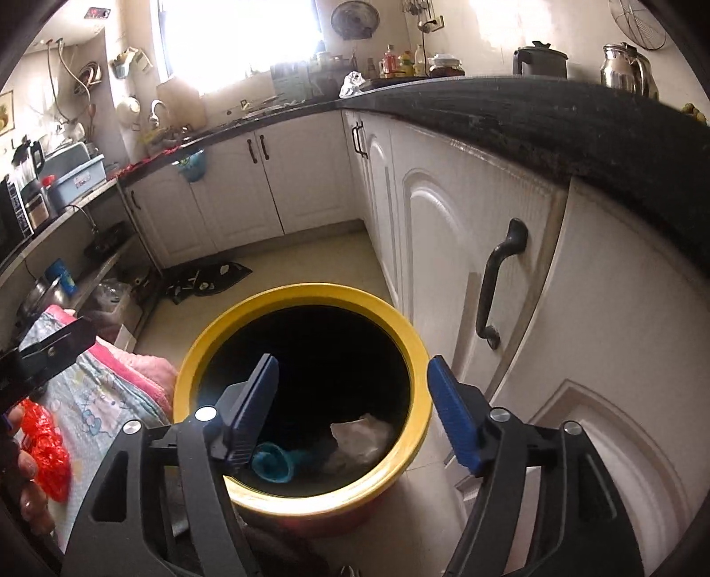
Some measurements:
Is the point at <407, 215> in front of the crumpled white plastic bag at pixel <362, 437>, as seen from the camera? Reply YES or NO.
NO

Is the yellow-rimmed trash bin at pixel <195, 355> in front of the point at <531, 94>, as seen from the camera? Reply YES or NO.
NO

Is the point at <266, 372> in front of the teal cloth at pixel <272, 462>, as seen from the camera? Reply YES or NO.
YES

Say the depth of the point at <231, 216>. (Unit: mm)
Maybe 1310 mm.

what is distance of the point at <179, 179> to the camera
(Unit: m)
Somewhere near 1.109 m.

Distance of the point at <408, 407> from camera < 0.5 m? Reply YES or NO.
YES

